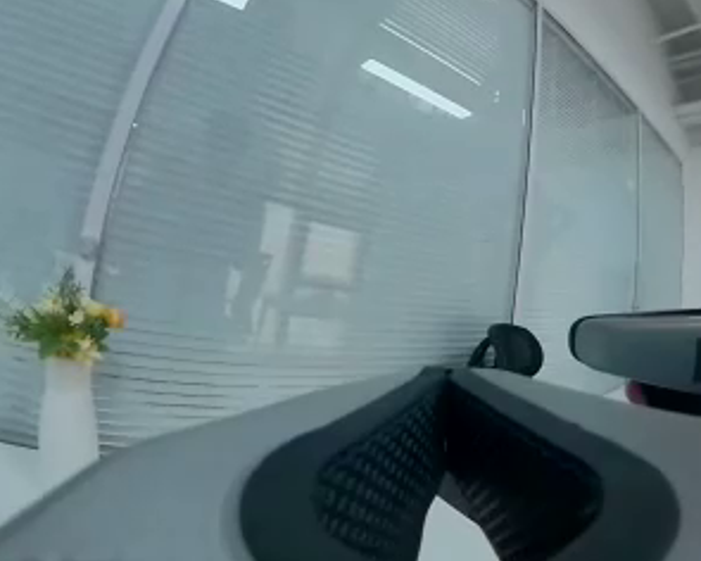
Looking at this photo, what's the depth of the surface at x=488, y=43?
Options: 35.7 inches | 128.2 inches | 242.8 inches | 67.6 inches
35.7 inches
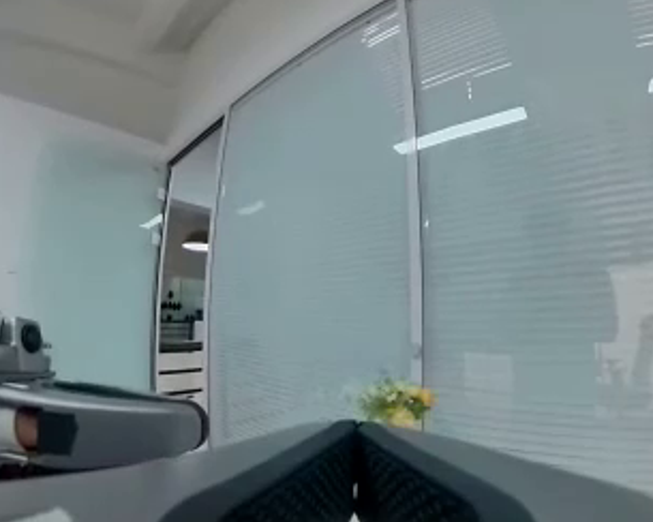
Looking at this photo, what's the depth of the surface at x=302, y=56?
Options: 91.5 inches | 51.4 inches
51.4 inches
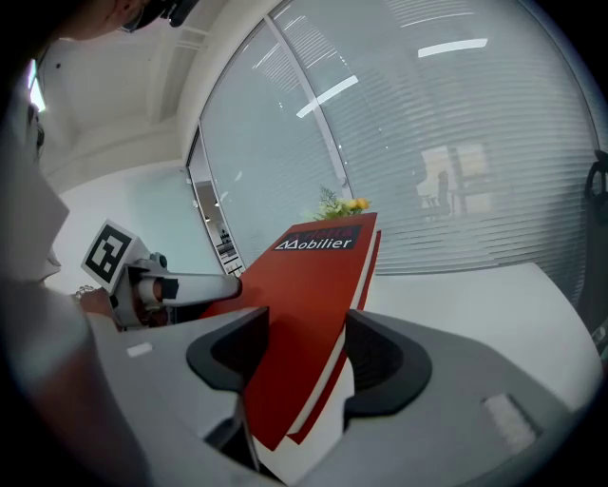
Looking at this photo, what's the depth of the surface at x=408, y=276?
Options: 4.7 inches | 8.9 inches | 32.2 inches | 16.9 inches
16.9 inches
